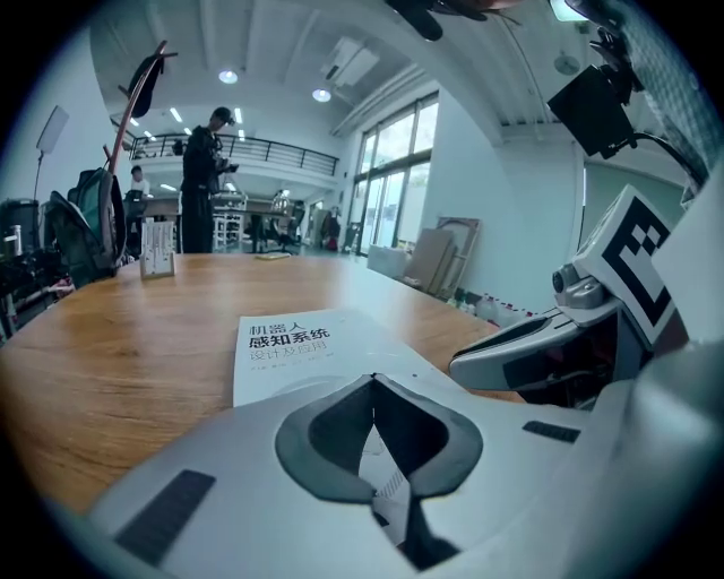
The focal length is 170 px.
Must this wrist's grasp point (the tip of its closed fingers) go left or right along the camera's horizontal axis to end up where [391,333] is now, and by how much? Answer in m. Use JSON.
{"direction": "right", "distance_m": 0.027}

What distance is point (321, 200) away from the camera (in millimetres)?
5640

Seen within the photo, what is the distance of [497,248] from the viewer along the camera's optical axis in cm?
189.7

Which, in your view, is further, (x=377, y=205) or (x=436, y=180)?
(x=377, y=205)

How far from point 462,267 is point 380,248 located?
4.784ft

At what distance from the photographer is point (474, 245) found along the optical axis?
213.0 centimetres

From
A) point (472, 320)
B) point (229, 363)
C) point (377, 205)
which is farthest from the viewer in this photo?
point (377, 205)

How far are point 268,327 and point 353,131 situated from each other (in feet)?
22.264

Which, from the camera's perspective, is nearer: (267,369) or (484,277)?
(267,369)

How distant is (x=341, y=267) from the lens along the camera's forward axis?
69.2cm

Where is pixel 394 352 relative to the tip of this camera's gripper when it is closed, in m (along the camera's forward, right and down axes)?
(0.104, 0.025, 0.028)

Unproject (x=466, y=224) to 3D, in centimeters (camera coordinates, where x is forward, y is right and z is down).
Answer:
(218.5, 139.8, -94.6)

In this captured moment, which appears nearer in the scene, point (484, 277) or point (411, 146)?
point (484, 277)

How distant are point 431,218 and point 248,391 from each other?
3.068 meters

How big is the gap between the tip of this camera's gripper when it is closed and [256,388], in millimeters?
109

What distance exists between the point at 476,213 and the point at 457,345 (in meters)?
2.562

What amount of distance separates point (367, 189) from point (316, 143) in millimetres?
2660

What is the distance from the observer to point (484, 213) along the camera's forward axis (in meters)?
1.980

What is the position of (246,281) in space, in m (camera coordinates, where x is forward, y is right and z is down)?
(0.363, -0.298, -0.022)

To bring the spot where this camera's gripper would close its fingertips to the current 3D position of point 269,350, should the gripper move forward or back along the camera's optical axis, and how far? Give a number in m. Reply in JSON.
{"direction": "forward", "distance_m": 0.058}

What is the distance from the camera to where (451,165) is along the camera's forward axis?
2261 mm

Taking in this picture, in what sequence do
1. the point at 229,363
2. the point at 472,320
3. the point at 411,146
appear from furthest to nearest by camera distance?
the point at 411,146 → the point at 472,320 → the point at 229,363

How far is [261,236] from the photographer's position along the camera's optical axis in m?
2.387

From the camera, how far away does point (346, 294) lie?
15.50 inches

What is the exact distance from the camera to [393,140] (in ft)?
11.503

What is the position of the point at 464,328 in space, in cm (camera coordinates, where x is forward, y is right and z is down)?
(31.8, 19.3, 7.8)

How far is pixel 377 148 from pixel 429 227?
3.264 meters
